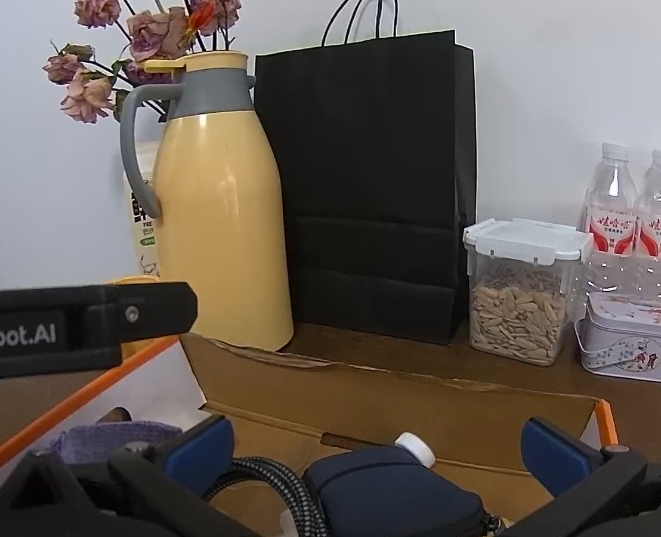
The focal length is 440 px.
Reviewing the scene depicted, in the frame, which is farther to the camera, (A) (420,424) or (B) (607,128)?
(B) (607,128)

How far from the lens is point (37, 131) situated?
94.9cm

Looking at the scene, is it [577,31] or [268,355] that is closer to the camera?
[268,355]

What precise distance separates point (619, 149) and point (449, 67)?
8.34 inches

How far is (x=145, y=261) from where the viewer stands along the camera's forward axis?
0.56 metres

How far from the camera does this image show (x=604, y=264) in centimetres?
42.2

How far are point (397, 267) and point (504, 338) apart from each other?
13.7 cm

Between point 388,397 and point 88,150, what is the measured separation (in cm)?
88.0

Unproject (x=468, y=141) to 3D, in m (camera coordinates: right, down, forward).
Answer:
(0.142, -0.136, 0.439)

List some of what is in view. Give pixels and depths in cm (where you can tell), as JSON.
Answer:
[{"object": "purple cloth", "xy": [116, 435]}, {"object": "navy pouch", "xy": [391, 493], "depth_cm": 17.1}, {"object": "white cap", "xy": [416, 447]}, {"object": "braided cable", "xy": [289, 493]}, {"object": "open cardboard box", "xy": [408, 392], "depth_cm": 28.0}]

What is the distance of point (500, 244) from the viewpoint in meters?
0.39

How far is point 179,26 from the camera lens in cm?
43.3

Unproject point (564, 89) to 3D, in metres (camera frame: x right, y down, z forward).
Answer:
(0.263, -0.217, 0.436)

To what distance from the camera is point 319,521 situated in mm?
156

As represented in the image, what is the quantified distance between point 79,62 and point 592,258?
2.477 ft

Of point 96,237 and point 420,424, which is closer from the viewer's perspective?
point 420,424

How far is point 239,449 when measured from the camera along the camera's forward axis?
1.028 feet

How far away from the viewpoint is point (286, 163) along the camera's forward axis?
521 millimetres
